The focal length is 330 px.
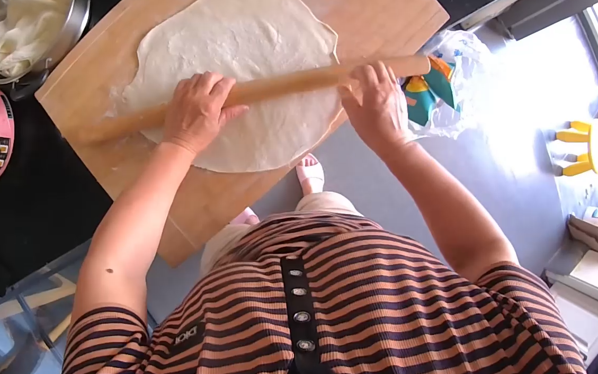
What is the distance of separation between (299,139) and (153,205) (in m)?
0.231

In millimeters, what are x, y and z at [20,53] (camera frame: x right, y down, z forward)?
(-438, -221, 353)

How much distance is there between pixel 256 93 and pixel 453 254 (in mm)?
330

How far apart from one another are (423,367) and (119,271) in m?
0.282

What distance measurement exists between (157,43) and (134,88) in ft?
0.263

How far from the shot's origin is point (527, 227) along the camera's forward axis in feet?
4.264

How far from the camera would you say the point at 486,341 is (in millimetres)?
182

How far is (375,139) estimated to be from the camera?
0.397m

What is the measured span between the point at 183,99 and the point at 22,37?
0.330 meters

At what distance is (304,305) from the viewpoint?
0.807ft

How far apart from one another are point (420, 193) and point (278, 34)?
303 millimetres

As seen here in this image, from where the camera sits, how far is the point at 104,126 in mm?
410

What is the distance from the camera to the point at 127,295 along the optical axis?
0.895 ft

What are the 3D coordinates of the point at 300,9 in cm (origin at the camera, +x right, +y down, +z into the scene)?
(1.5, -27.5, 46.0)

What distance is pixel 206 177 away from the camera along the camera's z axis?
472 millimetres

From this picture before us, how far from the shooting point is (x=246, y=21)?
1.465 feet

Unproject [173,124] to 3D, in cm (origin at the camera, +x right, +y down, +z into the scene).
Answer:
(-16.1, -8.1, 39.7)

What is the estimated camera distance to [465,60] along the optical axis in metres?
0.597
